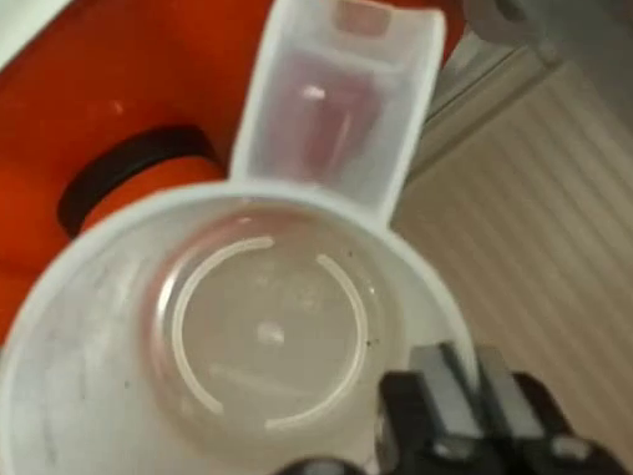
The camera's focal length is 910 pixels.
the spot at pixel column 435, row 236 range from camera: 46.2 cm
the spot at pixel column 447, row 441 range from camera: 12.8 cm
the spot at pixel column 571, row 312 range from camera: 43.3 cm
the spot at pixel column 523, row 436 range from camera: 13.4 cm
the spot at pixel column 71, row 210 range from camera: 33.9 cm
